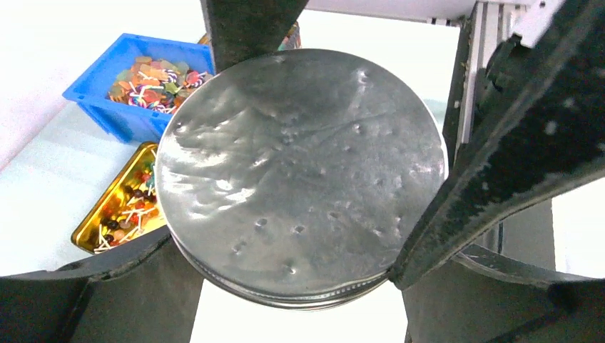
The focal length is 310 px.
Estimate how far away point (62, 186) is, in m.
0.501
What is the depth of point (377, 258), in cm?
7.2
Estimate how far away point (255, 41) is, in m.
0.105
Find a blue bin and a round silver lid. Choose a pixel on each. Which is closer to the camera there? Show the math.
Blue bin: pixel (137, 124), depth ≈ 45.4 cm
Round silver lid: pixel (301, 166), depth ≈ 8.4 cm
Depths: 8.4 < 45.4
Closer to the camera: round silver lid
